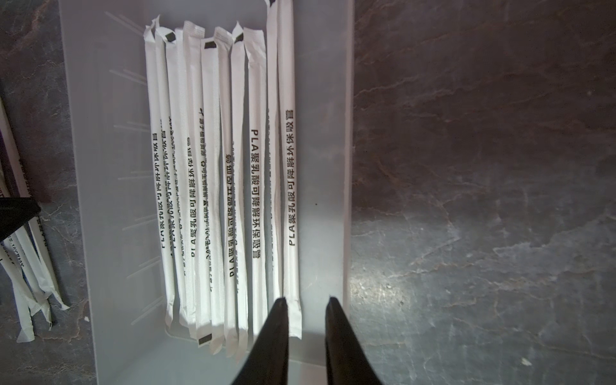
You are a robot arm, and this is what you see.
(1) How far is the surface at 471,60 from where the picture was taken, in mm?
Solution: About 134 mm
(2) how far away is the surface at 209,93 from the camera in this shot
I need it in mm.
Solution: About 164 mm
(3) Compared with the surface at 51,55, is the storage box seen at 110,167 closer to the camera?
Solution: Yes
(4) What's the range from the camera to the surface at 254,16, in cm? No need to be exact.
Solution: About 16 cm
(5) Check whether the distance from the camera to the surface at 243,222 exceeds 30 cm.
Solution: No
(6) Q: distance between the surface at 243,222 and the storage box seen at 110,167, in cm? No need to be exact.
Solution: About 10 cm
